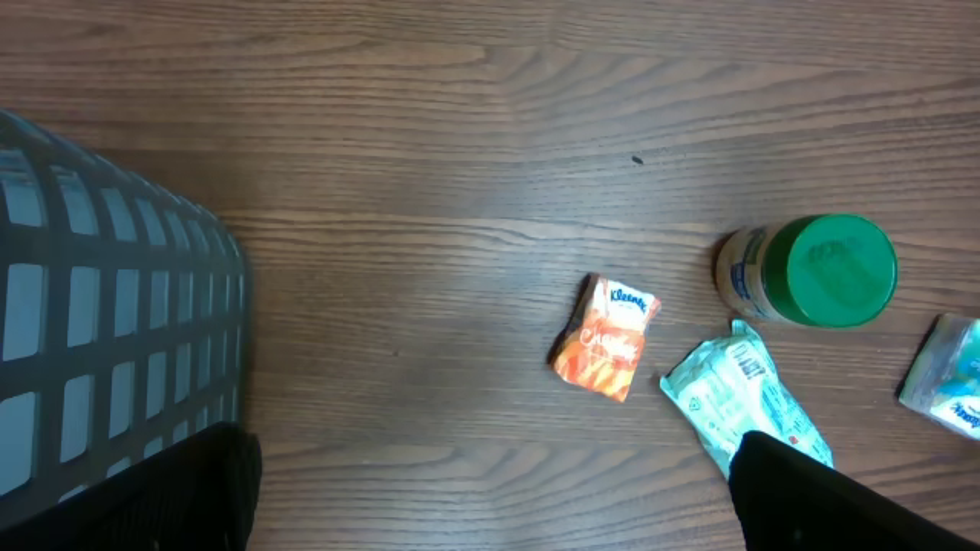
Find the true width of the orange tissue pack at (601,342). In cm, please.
5.1 centimetres
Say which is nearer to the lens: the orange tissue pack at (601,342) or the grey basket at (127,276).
the grey basket
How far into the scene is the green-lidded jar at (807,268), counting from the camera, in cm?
27.7 centimetres
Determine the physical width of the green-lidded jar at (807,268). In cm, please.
6.1 centimetres
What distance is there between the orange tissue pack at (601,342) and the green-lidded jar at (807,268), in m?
0.126 metres
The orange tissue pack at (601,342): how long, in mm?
73 millimetres
